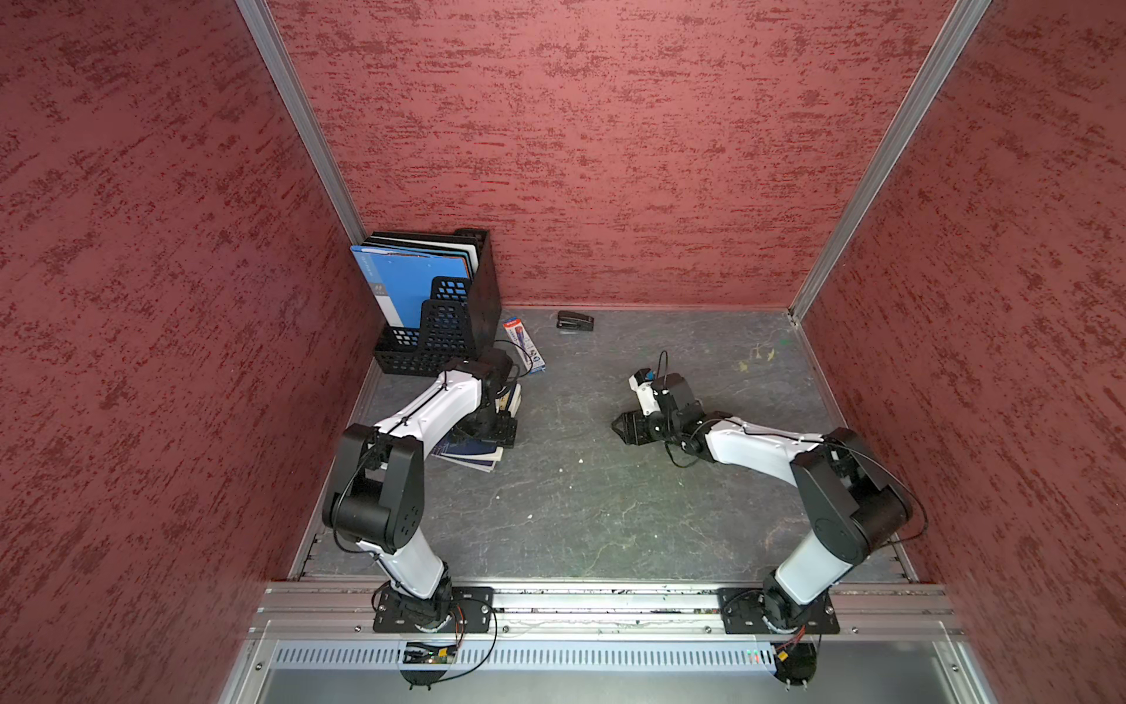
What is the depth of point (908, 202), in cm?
86.5
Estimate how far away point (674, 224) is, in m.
1.046
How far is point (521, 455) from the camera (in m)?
0.948
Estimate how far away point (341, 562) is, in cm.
80.9
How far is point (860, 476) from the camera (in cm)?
51.8
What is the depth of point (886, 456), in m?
0.922
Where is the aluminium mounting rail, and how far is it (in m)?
(562, 612), 0.768 m
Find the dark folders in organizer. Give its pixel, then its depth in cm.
(410, 242), 92.6 cm
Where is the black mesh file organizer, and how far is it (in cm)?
(463, 315), 88.2 cm
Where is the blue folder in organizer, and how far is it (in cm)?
(401, 281), 94.0 cm
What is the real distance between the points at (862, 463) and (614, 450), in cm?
53.2
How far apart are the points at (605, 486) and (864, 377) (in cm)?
65.8
